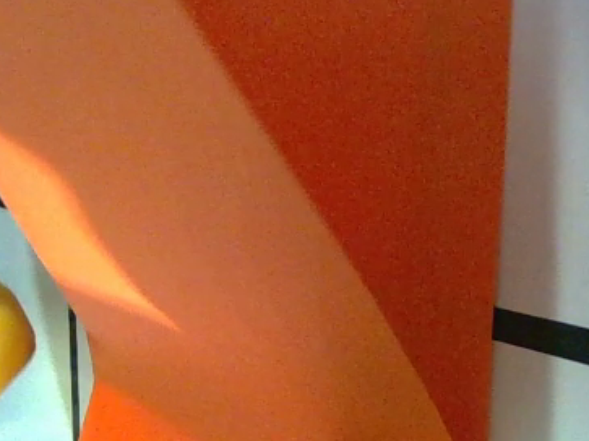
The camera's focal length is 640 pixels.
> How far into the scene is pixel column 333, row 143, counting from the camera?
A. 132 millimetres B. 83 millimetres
B
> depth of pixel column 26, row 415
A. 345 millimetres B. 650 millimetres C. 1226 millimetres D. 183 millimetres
D
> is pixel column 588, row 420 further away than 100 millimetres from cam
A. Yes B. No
B
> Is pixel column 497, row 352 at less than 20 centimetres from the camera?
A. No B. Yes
B
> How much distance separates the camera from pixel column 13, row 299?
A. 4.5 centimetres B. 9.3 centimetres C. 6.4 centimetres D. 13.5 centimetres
D
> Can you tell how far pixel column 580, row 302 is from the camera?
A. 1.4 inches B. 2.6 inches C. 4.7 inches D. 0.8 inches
B
